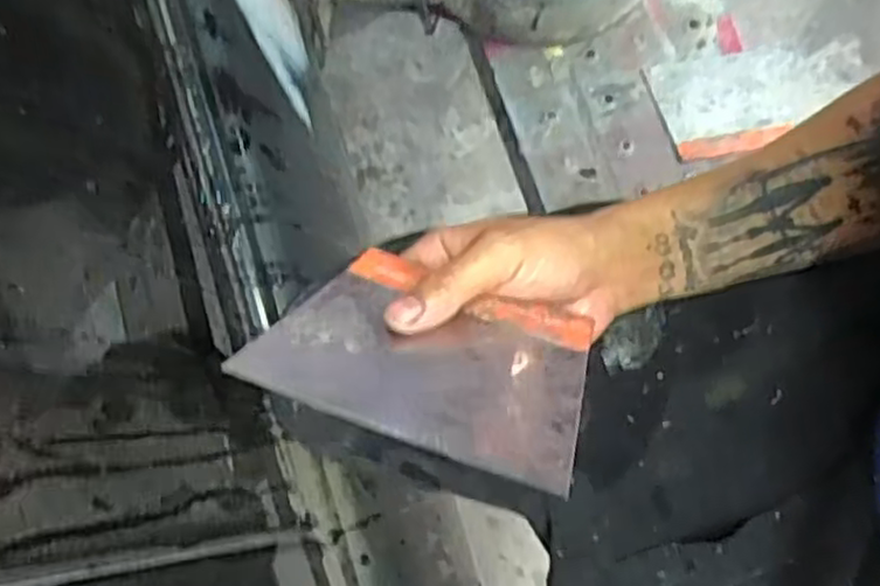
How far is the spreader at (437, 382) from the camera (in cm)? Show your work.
Edges: (227, 361), (571, 487)
Physical span ~ 15.8 cm
Span in pixels = sqrt((571 - 227)**2 + (487 - 361)**2) = 366 px
Focal length ~ 820 px
Depth = focal length * physical span / span in pixels = 820 * 15.8 / 366 = 35.4 cm
